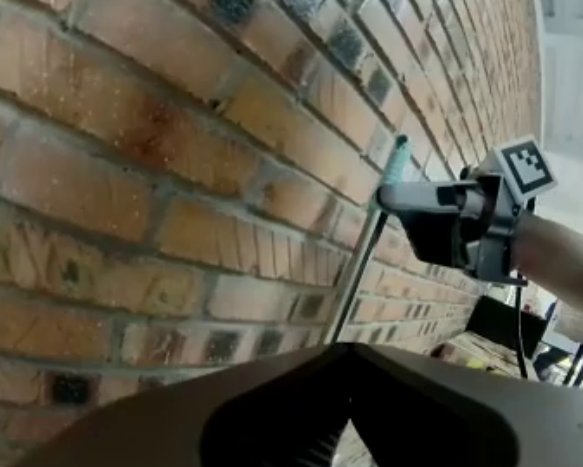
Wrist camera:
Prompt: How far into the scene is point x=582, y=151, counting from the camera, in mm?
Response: roughly 1630 millimeters

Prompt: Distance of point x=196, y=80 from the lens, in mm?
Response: roughly 186 millimeters

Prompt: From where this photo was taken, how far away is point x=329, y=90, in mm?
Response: roughly 257 millimeters

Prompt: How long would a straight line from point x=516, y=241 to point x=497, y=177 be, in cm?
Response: roughly 7.7 centimeters

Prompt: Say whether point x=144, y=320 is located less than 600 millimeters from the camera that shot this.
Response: yep

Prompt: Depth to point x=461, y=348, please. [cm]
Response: roughly 84.9 centimeters

